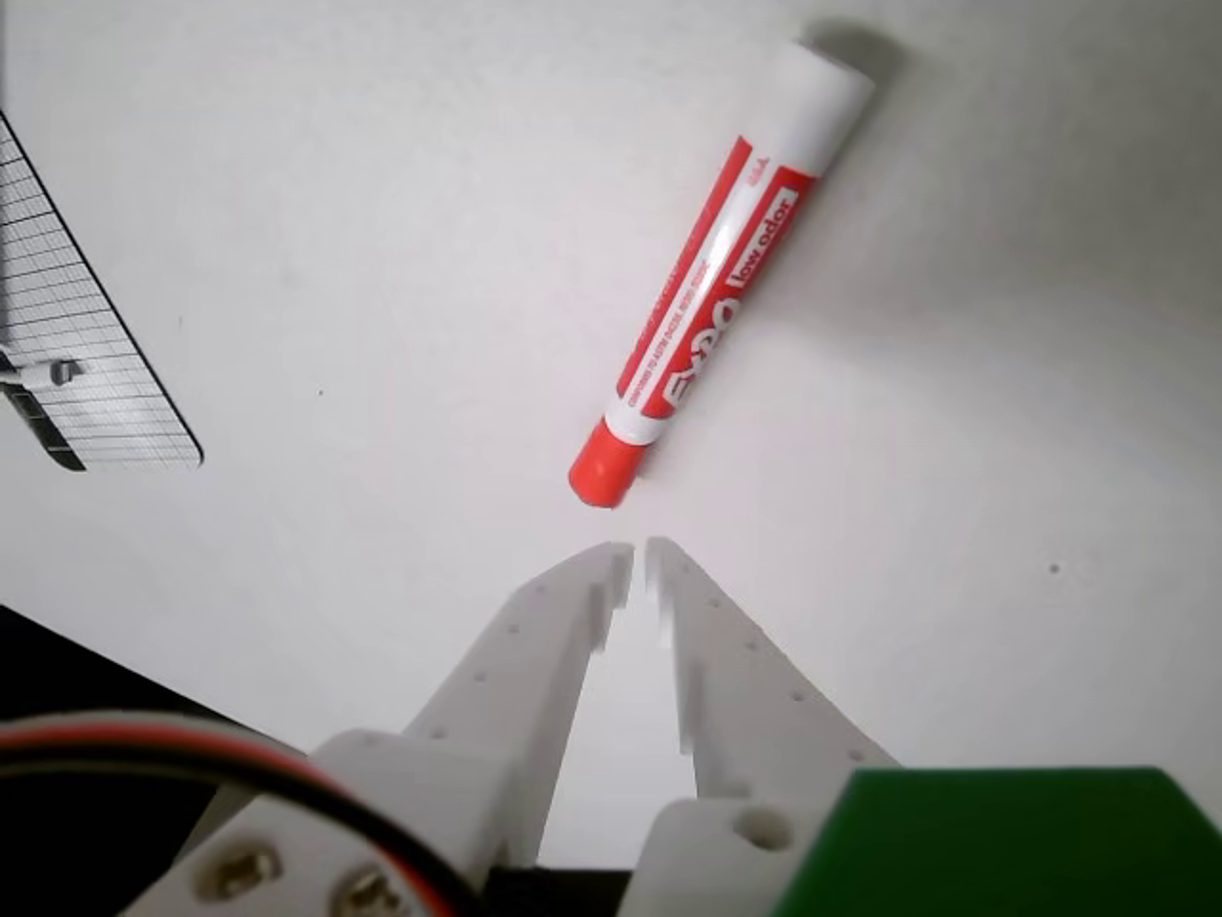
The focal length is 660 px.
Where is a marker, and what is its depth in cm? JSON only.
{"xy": [711, 287], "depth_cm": 12.3}
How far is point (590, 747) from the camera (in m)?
0.265
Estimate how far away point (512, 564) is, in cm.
20.8
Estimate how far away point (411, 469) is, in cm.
19.4
